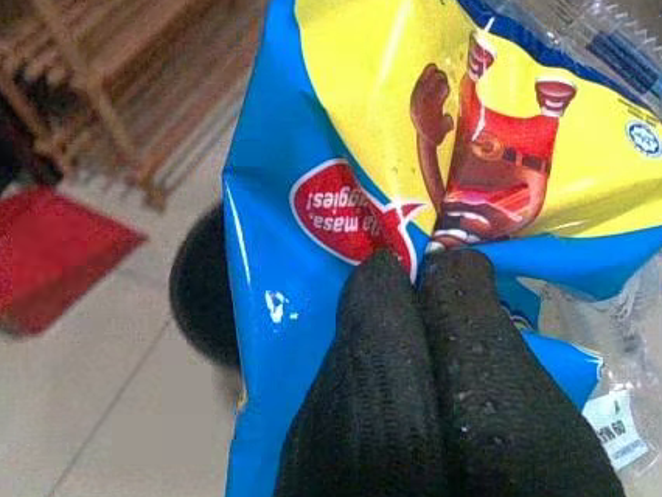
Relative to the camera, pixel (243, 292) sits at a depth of 110 millimeters.
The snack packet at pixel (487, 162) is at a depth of 107 millimeters.
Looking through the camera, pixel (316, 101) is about 97 millimeters away.
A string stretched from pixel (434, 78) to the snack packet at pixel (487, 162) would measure 17 millimeters.
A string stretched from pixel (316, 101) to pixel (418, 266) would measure 30 millimeters.
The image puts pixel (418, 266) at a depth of 99 millimeters.
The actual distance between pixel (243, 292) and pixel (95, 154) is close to 1026 millimeters.
